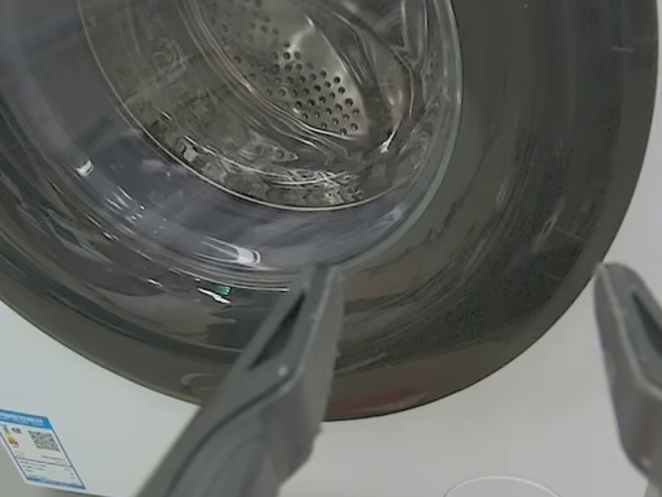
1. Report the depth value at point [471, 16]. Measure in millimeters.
310 millimeters
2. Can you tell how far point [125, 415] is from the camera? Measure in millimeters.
626 millimeters
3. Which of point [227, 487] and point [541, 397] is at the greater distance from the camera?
point [541, 397]
